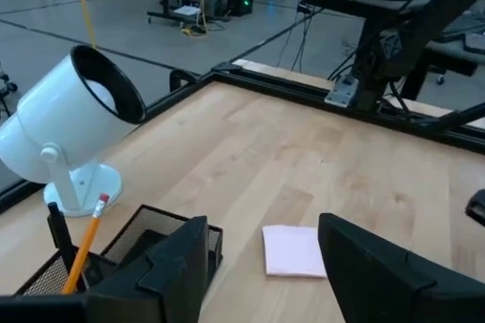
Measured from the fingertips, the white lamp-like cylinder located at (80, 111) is 11 inches away.
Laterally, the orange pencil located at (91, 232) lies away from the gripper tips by 5 inches left.
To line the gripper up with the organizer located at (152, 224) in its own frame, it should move 4 inches left and 5 inches down.
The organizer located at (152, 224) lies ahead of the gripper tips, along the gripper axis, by 9 inches.
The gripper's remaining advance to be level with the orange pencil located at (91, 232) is 4 inches.
